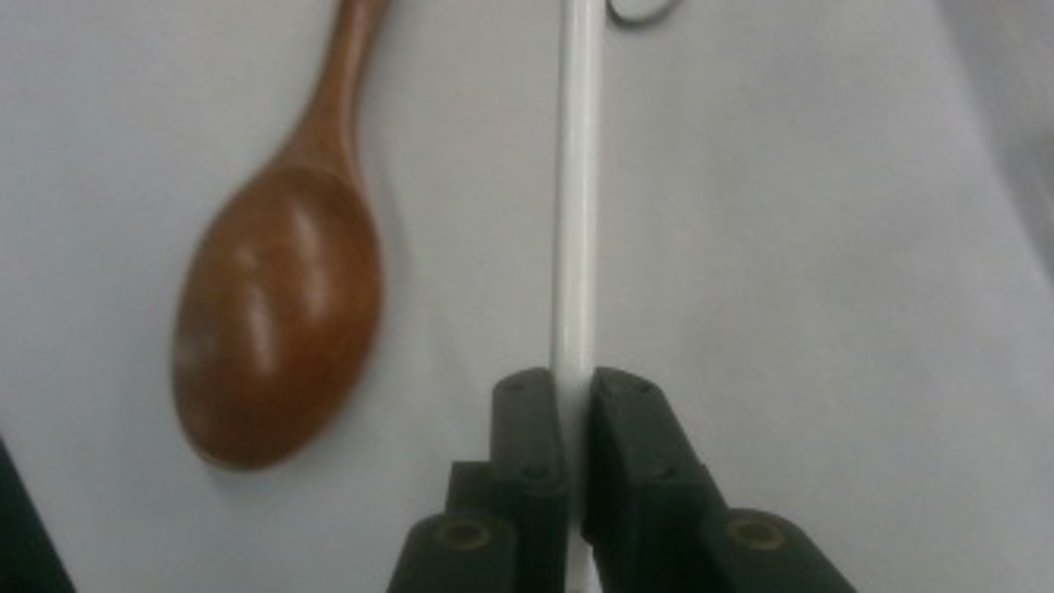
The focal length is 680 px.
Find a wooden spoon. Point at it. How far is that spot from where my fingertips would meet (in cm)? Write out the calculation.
Where the fingertips would meet: at (564, 429), depth ≈ 11.2 cm
Wooden spoon: at (283, 287), depth ≈ 13.5 cm
Forward = object depth − fingertip depth = 13.5 − 11.2 = 2.3 cm
Right of the fingertips ≈ -5.4 cm
Down from the fingertips ≈ -2.7 cm
Straight-line distance = √(forward² + right² + down²) = √(2.3² + (-5.4)² + (-2.7)²) = 6.5 cm
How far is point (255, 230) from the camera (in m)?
0.14
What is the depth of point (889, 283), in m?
0.17
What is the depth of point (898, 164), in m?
0.17
